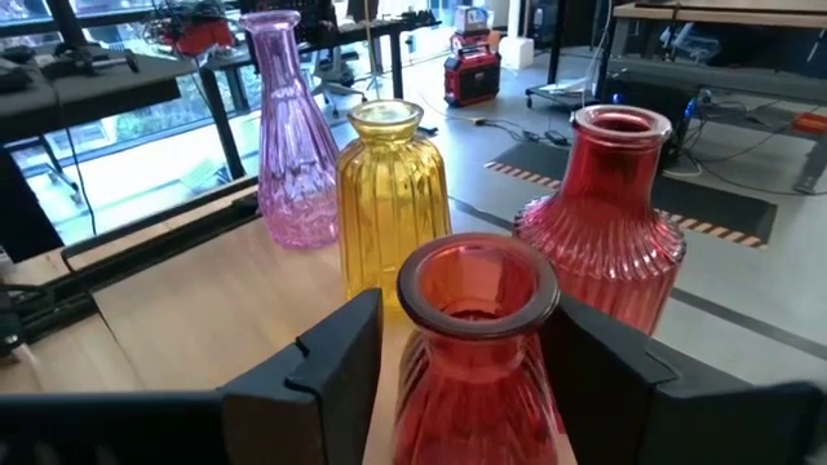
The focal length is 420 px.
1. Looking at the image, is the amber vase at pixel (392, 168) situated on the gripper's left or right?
Left
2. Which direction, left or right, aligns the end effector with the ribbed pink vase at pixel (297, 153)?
Left
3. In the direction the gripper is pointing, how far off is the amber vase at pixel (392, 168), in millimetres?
97 mm
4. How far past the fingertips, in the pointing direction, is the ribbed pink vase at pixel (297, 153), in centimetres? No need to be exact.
18 cm
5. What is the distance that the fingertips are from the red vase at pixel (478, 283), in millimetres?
8 mm
